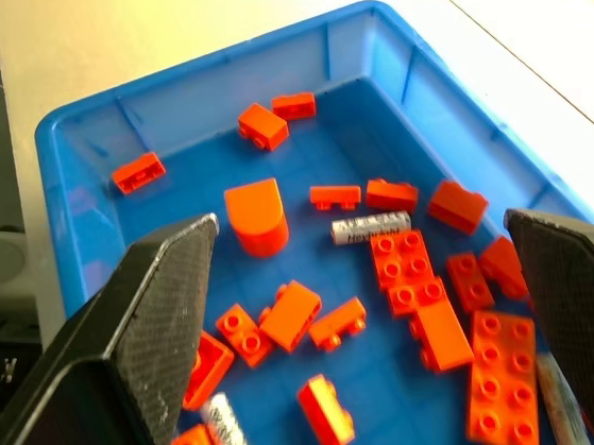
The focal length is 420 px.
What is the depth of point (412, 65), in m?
0.26
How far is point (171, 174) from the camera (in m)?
0.28
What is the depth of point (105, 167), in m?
0.27
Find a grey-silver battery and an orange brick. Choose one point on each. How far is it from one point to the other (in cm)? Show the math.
Grey-silver battery: at (217, 413), depth ≈ 19.0 cm
Orange brick: at (236, 325), depth ≈ 21.5 cm
Gap in the image plane ≈ 3.3 cm
Depth gap = 21.5 - 19.0 = 2.5 cm
Total distance = √(gap in the image plane² + depth gap²) = √(3.3² + 2.5²) = 4.1 cm
